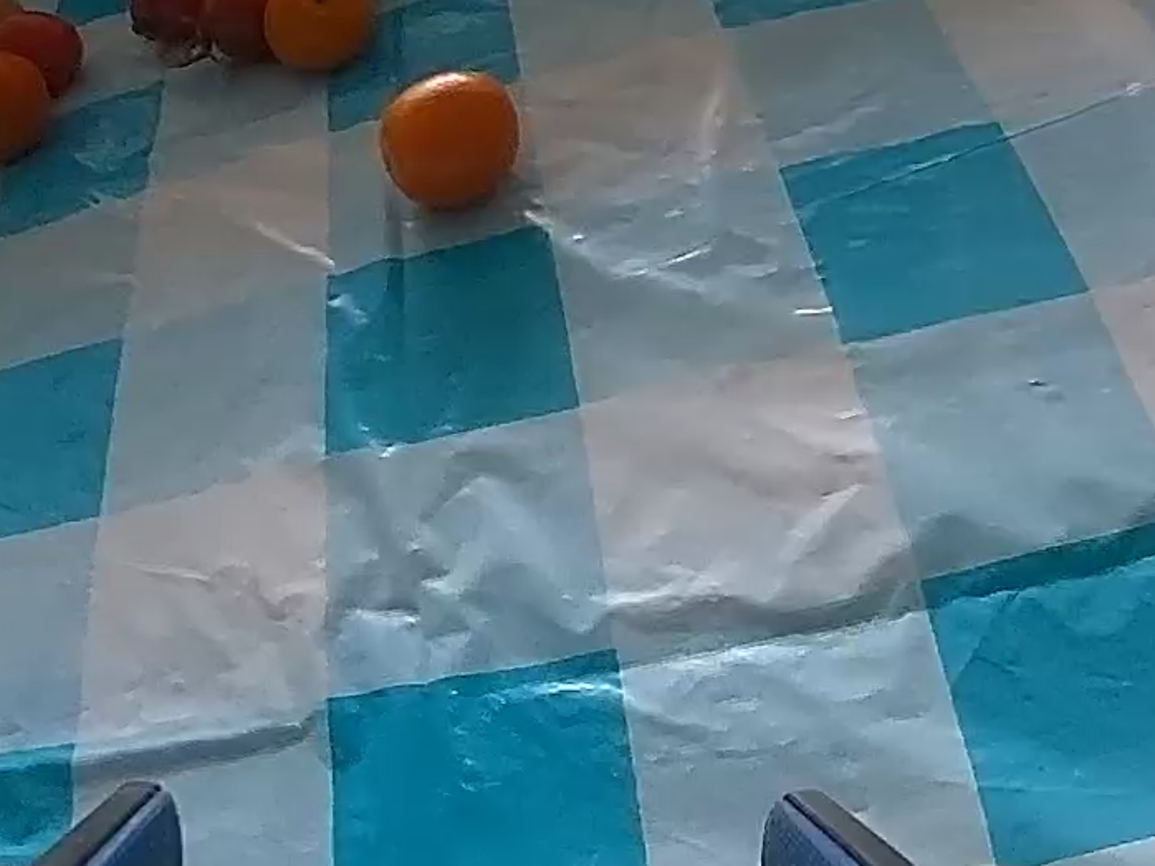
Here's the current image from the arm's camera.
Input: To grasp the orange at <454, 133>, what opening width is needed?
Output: Around 3.4 cm across.
